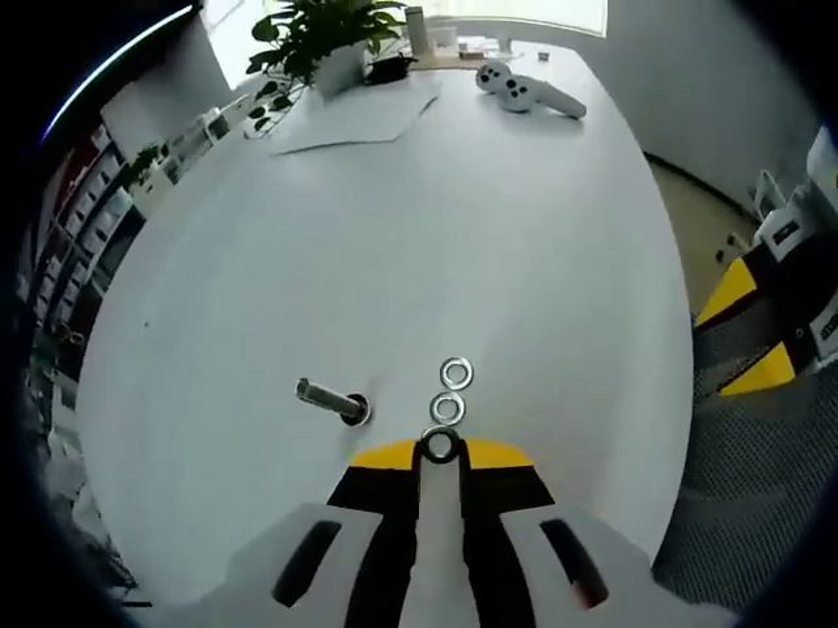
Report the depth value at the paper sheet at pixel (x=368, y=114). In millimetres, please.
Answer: 358 mm
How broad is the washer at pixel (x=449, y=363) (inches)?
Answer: 0.7 in
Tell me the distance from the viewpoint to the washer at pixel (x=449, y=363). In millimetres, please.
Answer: 161 mm
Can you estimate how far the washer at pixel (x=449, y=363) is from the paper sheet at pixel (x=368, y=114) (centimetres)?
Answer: 43.0 cm
